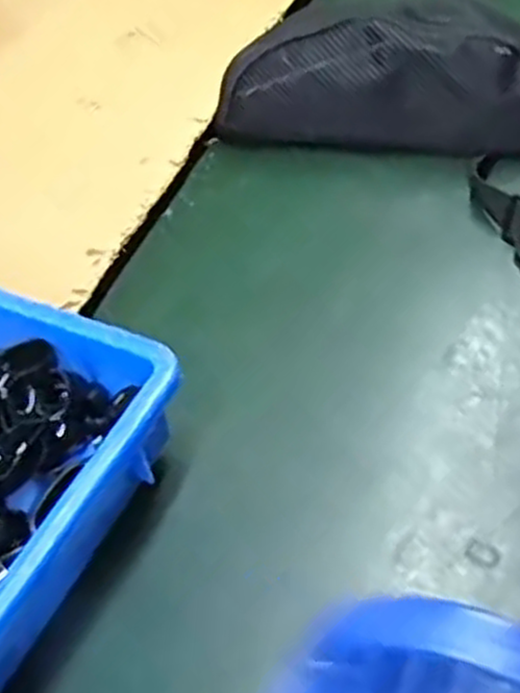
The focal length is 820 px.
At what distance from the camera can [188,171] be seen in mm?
627

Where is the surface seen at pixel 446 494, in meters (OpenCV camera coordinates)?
(0.099, 0.078, 0.440)

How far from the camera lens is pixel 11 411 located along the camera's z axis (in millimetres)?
451

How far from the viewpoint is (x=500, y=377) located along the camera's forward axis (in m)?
0.475

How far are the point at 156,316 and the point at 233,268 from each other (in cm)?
6.5

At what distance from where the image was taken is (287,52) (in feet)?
1.926

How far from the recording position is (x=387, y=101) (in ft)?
1.915

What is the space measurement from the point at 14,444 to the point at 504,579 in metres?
0.253

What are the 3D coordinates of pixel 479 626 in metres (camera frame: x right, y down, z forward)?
(0.044, 0.056, 0.170)

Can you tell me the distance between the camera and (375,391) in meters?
0.484

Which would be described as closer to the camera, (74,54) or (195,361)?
(195,361)

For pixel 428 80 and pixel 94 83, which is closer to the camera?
pixel 428 80

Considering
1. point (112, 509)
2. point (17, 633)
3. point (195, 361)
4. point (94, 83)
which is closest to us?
point (17, 633)

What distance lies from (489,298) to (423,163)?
5.50 inches

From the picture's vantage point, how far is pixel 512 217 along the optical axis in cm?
53.1

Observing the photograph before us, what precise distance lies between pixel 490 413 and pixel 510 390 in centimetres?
1.9

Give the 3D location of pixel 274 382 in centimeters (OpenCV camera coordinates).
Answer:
(0.9, 2.1, 49.4)

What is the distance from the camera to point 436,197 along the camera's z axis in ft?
1.890

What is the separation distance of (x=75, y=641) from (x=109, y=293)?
0.720ft

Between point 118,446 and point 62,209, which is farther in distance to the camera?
point 62,209

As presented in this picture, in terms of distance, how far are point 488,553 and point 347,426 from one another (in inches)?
4.13

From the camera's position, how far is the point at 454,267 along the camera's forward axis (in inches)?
20.87

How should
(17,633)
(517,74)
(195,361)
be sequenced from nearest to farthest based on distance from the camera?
(17,633) → (195,361) → (517,74)
